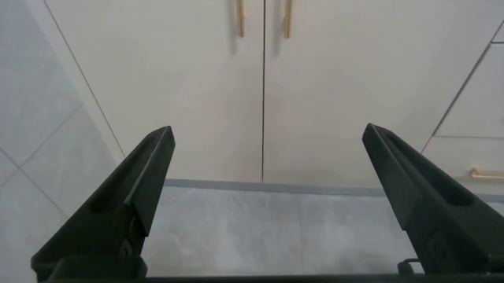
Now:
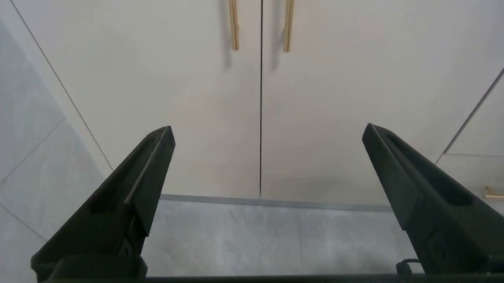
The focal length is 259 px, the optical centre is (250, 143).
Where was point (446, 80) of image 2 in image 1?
[432, 65]
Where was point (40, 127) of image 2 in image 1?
[60, 112]
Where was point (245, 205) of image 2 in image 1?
[248, 191]
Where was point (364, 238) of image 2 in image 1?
[361, 221]
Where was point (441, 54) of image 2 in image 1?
[426, 40]
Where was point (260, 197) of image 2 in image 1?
[262, 181]
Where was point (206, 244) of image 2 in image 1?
[211, 226]
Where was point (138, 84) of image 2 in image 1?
[152, 70]
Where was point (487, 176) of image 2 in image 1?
[474, 158]
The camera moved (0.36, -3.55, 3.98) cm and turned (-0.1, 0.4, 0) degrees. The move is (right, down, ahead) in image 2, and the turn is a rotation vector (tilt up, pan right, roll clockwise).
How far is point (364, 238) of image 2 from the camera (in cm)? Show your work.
Same point in image 1: (361, 221)
Lens distortion: small
Without the rotation = (361, 221) rotated by (0.1, -0.4, 0) degrees = (359, 220)
Disparity in y = 220 - 238 = -18 px
Pixels from centre = 220 - 143 = 77 px
Depth = (focal length * move down - pixels from centre * move ahead) / disparity = (259 * (-3.55) - 77 * 3.98) / (-18) = (-919.45 - 306.46) / (-18) = -1225.91 / (-18) = 68.1 cm
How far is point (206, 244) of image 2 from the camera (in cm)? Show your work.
Same point in image 1: (211, 226)
Lens distortion: small
Without the rotation = (211, 226) rotated by (0.1, -0.4, 0) degrees = (209, 226)
Disparity in y = 226 - 244 = -18 px
Pixels from centre = 226 - 143 = 83 px
Depth = (focal length * move down - pixels from centre * move ahead) / disparity = (259 * (-3.55) - 83 * 3.98) / (-18) = (-919.45 - 330.34) / (-18) = -1249.79 / (-18) = 69.4 cm
